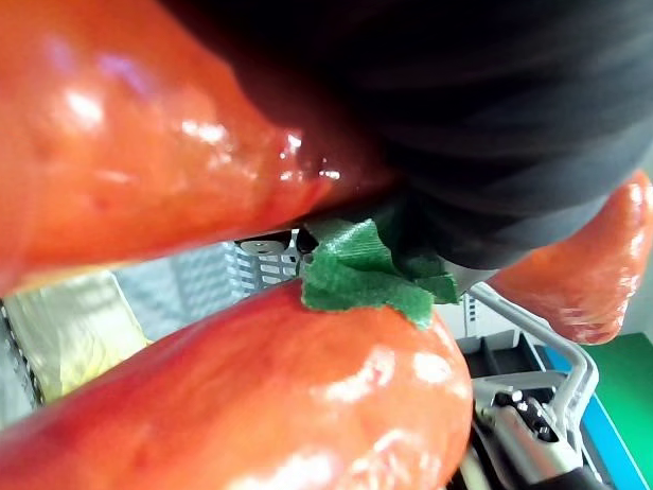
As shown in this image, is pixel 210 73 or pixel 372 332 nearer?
pixel 210 73

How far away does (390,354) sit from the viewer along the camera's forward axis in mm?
64

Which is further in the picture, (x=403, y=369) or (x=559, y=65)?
(x=403, y=369)

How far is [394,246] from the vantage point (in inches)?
2.82

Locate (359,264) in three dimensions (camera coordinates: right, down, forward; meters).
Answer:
(0.007, 0.004, 0.069)

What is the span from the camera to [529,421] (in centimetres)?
12.5

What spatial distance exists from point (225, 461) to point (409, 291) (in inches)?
1.84

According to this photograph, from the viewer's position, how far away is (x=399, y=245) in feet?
0.237

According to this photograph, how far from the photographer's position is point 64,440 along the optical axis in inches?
2.44

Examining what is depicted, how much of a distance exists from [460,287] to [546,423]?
9.5cm

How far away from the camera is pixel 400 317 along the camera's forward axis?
69 mm

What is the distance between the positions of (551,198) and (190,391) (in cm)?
6.7

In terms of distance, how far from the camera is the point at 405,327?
6.8 centimetres

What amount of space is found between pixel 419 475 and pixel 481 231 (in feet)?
0.160

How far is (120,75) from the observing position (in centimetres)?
3.9

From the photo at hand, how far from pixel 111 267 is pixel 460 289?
2.80 inches

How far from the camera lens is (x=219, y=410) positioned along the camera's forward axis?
50 mm

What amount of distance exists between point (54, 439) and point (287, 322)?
0.051 meters

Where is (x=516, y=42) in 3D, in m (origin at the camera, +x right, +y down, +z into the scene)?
(0.022, -0.023, 0.037)

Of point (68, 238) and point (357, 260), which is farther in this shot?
point (357, 260)

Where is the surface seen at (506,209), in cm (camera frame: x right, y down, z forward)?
(3.0, -0.6, 5.4)
